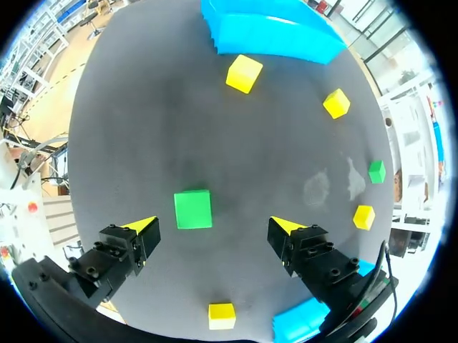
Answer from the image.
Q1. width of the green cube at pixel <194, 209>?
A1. 29 mm.

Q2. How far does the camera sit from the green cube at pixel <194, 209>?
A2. 115 mm.

